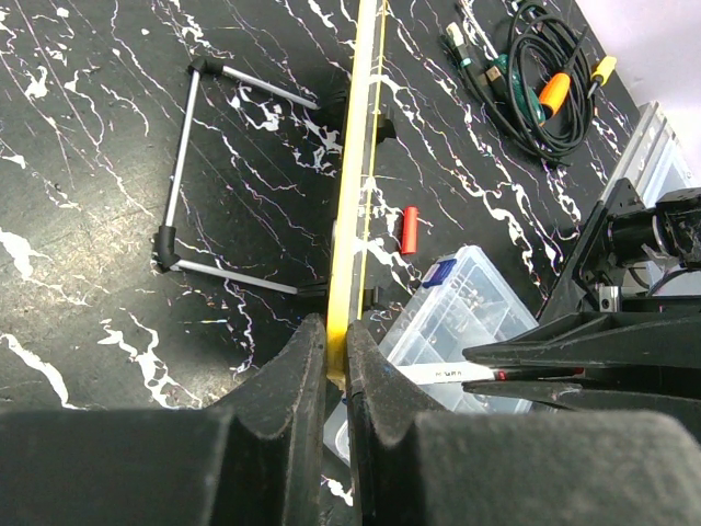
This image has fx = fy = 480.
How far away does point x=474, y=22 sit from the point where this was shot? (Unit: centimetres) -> 52.0 centimetres
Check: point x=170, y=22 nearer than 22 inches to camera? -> yes
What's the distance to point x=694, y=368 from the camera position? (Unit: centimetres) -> 19.3 centimetres
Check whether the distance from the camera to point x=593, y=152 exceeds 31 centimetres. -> yes
